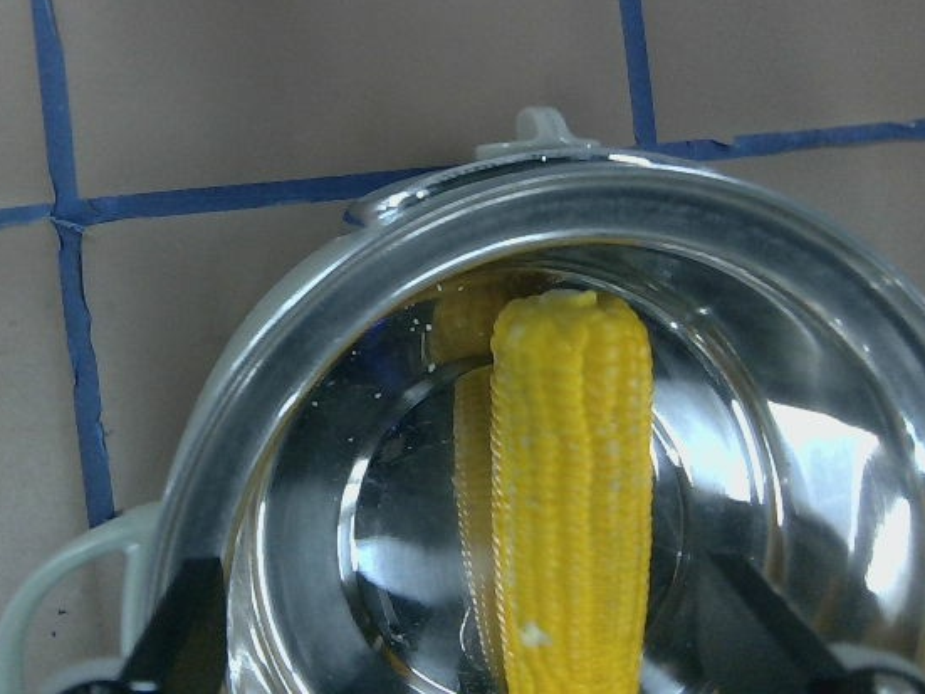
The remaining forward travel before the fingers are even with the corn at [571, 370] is 73mm.
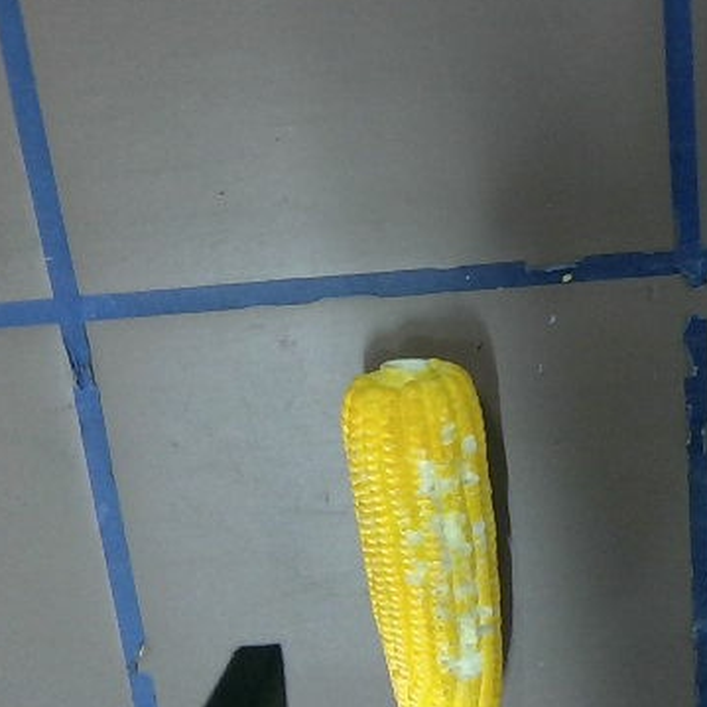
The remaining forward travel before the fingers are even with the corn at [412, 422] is 159mm.
